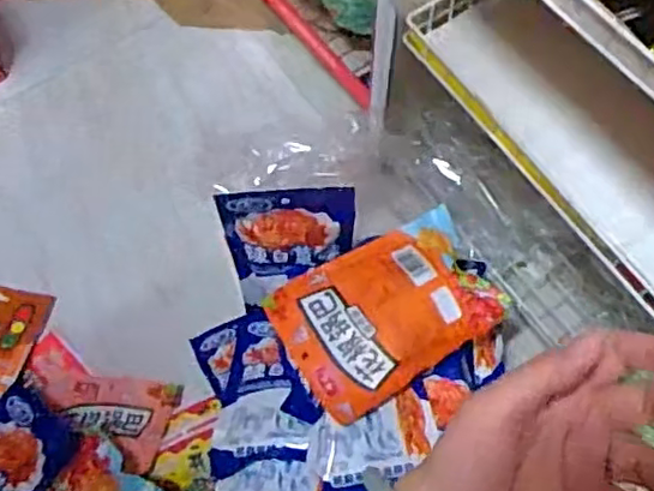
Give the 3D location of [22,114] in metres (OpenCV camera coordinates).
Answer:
(-0.446, -0.191, 1.095)

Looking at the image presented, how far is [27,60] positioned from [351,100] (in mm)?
499

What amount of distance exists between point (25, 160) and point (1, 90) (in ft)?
0.435

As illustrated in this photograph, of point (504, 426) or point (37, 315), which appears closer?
point (504, 426)

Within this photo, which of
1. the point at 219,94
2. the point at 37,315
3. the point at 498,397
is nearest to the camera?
the point at 498,397

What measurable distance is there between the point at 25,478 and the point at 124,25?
2.046 ft

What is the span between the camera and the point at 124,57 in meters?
1.072

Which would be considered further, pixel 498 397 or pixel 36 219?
pixel 36 219

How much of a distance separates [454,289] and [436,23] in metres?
0.268

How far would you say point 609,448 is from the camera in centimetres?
36.1

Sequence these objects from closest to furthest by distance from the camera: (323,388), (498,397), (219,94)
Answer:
(498,397)
(323,388)
(219,94)

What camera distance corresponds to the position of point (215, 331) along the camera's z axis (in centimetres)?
93.3

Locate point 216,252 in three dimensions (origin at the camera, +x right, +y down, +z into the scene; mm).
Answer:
(-155, 10, 1052)

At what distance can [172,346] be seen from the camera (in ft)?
3.338

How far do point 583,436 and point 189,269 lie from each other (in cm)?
74.8

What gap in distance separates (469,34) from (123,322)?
1.848 feet

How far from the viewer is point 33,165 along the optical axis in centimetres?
108.2

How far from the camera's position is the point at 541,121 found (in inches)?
28.16

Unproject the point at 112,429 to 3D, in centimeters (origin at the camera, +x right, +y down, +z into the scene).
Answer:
(-24.4, 20.9, 84.7)

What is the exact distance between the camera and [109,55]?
107.6cm

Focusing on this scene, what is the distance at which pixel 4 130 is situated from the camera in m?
1.090

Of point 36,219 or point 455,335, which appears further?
point 36,219

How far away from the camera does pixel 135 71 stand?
3.508ft
